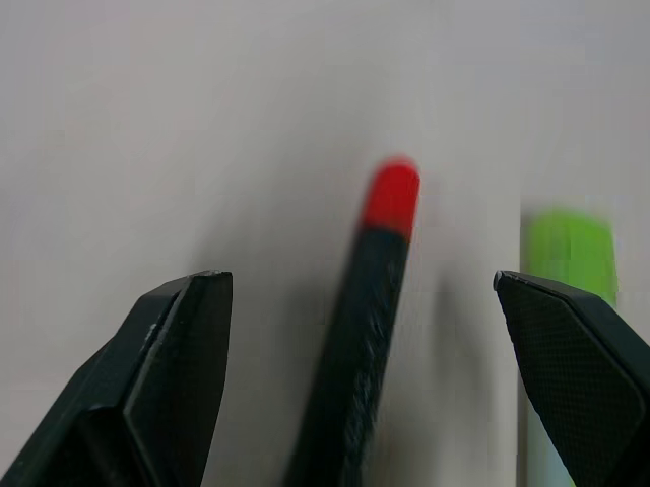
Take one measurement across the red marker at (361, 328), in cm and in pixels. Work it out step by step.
Actual size: about 1.6 cm
Endpoints: (331, 320), (391, 337)
Size in the image = sqrt((391 - 331)^2 + (337 - 320)^2) = 62 px
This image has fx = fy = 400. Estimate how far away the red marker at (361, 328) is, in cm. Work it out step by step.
Depth = focal length * actual size / size in the image = 400 * 1.6 / 62 = 10.3 cm
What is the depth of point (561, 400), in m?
0.073
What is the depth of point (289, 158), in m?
0.144
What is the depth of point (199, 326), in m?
0.075
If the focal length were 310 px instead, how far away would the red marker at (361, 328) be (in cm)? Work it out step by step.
Depth = focal length * actual size / size in the image = 310 * 1.6 / 62 = 8.0 cm
